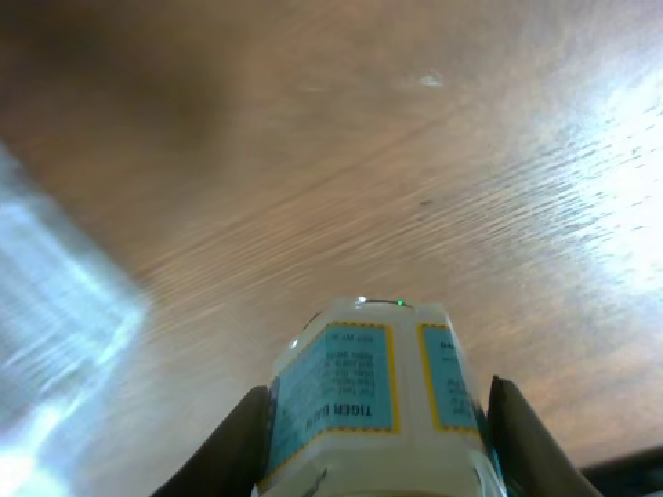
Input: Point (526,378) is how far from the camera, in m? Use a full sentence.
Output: Relative to the camera, point (526,378) sits at a depth of 0.228 metres.
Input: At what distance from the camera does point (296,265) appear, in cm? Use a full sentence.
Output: Measured from the camera, point (296,265) is 19.9 centimetres away.
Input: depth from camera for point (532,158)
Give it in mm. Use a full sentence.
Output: The camera sees point (532,158) at a depth of 167 millimetres.
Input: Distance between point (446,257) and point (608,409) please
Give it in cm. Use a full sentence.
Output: Going straight from point (446,257) to point (608,409) covers 14.0 centimetres.
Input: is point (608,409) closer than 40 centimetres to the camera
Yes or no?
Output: Yes.
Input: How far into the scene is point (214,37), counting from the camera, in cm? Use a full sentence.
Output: The range from the camera to point (214,37) is 15.2 centimetres.
